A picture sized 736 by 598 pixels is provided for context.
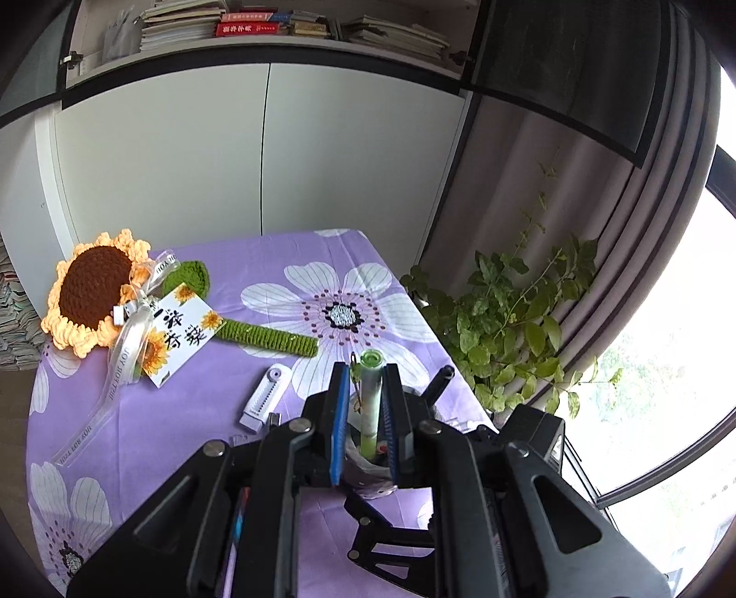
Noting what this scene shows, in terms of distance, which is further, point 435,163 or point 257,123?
point 435,163

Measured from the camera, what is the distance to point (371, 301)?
1.288 ft

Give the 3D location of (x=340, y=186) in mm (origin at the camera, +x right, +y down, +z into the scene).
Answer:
(-74, -290, 676)

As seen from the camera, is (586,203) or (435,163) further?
(435,163)

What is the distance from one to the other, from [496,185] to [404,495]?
763 millimetres

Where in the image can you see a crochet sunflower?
(97,299)

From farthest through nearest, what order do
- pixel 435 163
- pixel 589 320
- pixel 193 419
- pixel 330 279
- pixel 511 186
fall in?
1. pixel 435 163
2. pixel 511 186
3. pixel 589 320
4. pixel 330 279
5. pixel 193 419

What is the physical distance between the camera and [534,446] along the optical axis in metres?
0.099

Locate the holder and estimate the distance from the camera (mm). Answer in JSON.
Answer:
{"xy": [368, 479], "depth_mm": 149}

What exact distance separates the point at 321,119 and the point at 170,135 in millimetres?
334

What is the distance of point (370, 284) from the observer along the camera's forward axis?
16.41 inches

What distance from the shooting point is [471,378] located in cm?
57.6

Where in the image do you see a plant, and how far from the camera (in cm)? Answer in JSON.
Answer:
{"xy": [506, 313], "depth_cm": 53.4}

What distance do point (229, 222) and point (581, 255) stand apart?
0.830 metres

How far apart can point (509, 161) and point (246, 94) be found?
0.652m

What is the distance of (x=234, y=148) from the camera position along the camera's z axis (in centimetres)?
48.8

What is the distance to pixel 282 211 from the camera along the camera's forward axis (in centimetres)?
65.5

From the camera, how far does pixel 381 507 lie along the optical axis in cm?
20.0

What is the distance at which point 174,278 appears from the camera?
30.2 cm

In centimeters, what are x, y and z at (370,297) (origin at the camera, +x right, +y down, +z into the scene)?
(0.2, -0.4, 39.7)
